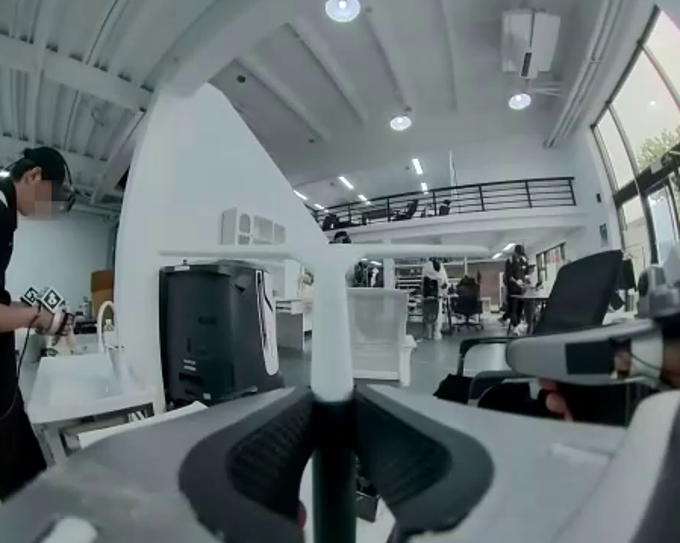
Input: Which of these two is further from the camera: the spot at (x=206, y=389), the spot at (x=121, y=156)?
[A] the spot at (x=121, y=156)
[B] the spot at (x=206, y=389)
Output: [A] the spot at (x=121, y=156)
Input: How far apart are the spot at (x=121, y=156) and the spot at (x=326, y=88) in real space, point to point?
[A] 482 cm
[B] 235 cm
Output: [A] 482 cm
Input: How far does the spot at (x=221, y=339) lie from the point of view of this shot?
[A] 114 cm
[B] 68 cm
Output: [A] 114 cm
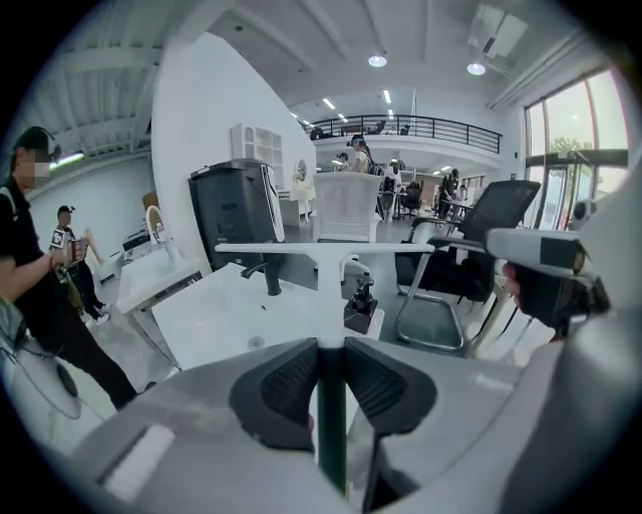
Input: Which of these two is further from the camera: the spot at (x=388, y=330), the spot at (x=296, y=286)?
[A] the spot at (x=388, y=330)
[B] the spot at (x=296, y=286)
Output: [A] the spot at (x=388, y=330)
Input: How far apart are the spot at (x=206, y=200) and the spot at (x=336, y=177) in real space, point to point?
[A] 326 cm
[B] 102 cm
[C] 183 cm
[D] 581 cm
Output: [B] 102 cm
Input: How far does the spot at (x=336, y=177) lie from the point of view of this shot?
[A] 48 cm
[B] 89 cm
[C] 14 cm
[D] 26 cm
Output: [B] 89 cm
